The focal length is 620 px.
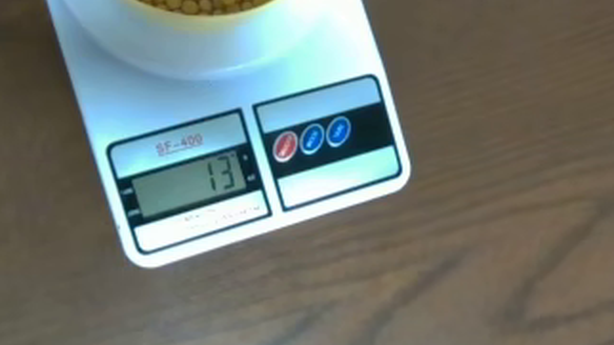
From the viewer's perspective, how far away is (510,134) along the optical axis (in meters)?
0.363

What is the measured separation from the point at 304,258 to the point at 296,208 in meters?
0.030

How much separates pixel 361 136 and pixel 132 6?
131 mm

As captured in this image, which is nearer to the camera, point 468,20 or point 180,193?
point 180,193

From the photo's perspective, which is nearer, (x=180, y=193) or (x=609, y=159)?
(x=180, y=193)

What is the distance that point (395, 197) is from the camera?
1.122ft

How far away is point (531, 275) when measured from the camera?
0.351 m

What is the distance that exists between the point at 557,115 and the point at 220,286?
0.222 m

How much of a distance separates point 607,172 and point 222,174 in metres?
0.231

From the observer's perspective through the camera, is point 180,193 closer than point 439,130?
Yes

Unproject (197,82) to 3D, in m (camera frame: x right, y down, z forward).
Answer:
(-0.054, -0.043, 0.306)

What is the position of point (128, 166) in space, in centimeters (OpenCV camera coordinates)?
(-8.5, -0.2, 29.5)

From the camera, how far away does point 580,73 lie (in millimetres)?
380

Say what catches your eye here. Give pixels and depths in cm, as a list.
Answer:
- white scale (260, 94): 31.2 cm

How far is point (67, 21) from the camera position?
0.972 ft

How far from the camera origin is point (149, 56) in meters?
0.284

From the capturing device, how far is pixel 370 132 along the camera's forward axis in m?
0.325

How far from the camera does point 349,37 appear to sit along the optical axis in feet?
1.073
